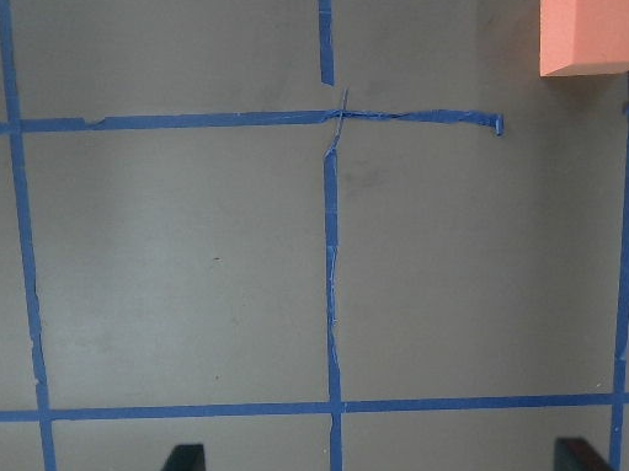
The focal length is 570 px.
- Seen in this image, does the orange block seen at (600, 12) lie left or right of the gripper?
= right
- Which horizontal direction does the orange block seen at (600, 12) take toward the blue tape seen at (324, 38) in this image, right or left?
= left
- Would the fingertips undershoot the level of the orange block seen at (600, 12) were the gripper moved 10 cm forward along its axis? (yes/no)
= Yes.
